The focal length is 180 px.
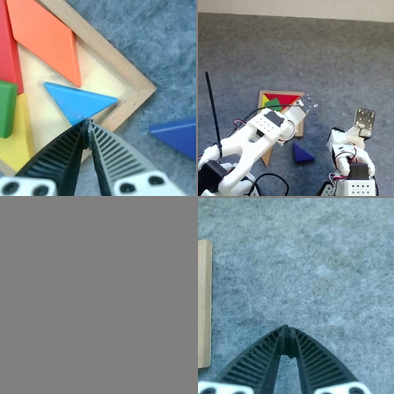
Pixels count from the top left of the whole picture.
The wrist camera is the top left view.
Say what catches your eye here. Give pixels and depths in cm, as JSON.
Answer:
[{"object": "light blue triangle", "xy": [79, 104], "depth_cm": 11.7}, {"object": "orange parallelogram", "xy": [45, 40], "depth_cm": 10.7}, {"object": "square wooden tray", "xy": [131, 81], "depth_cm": 11.1}]

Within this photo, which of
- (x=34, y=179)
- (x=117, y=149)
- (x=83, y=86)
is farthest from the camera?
(x=83, y=86)

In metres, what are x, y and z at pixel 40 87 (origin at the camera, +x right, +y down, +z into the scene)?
(-0.038, -0.007, 0.122)

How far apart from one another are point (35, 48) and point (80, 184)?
0.334ft

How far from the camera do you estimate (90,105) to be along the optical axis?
11.6 cm

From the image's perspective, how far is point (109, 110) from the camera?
0.400ft

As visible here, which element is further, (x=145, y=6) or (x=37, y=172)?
(x=145, y=6)

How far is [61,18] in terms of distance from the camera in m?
0.105

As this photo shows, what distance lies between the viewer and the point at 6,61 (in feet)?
0.367

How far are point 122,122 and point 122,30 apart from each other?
0.059m

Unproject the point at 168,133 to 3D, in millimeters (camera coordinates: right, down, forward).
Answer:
(44, 22, 115)

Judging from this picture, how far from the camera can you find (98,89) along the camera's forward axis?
0.119 m

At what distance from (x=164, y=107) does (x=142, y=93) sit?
2.0cm

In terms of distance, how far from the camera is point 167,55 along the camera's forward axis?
0.368ft

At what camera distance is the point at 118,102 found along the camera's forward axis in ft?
0.390

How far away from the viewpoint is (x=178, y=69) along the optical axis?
0.113m

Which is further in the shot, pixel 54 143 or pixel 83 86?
pixel 83 86

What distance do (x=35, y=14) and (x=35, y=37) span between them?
1.2 cm
